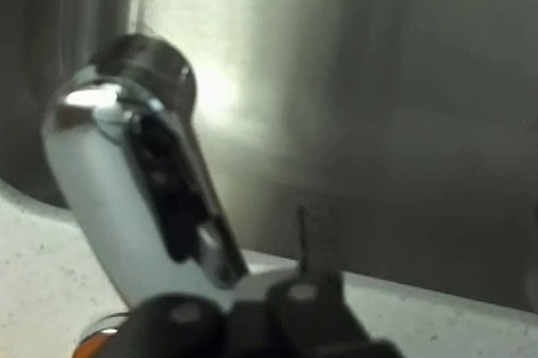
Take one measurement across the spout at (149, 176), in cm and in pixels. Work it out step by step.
Real size ≈ 2.6 cm
Edges: (67, 202), (204, 160)
Size in the image = sqrt((204 - 67)^2 + (202 - 160)^2) = 143 px
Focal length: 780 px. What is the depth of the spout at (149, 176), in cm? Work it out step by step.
Depth = focal length * real size / size in the image = 780 * 2.6 / 143 = 14.2 cm
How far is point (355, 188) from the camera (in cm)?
43.7
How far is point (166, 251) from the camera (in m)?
0.147
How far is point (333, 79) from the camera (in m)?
0.431
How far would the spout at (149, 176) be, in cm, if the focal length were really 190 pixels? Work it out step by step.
Depth = focal length * real size / size in the image = 190 * 2.6 / 143 = 3.5 cm
